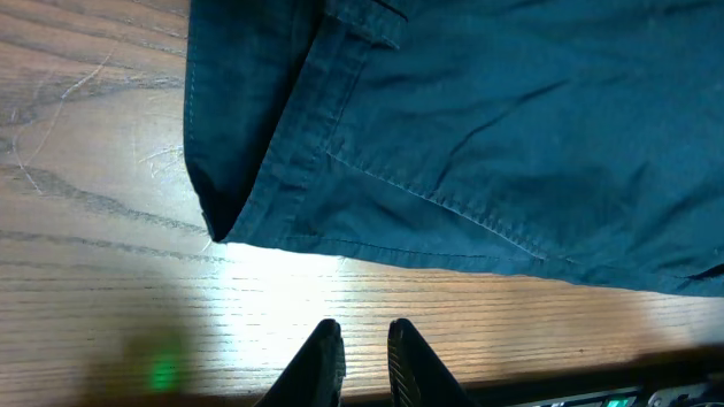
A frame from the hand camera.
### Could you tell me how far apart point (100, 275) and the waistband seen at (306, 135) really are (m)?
0.122 m

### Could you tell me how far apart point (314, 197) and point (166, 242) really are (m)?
0.076 m

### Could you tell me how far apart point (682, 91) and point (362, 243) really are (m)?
0.212 m

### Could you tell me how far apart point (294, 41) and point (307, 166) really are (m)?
0.052 m

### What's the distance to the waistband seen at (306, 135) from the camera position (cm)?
16.1 cm

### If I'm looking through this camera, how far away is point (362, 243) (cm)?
19.4 cm

